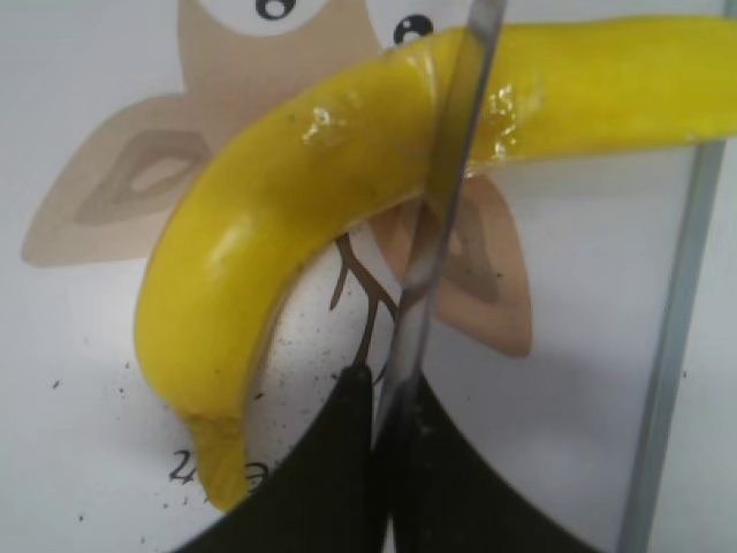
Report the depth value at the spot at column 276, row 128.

about 12.0 cm

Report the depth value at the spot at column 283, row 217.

about 11.9 cm

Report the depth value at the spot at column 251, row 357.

about 12.9 cm

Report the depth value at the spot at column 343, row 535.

about 6.4 cm

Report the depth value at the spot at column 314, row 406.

about 15.0 cm

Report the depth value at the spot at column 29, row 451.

about 14.4 cm

